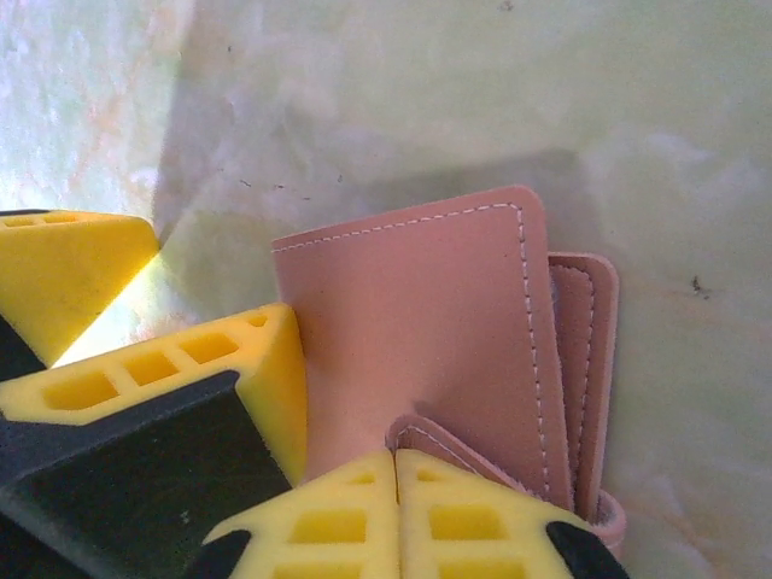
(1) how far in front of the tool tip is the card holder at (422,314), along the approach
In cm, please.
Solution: Roughly 1.2 cm.
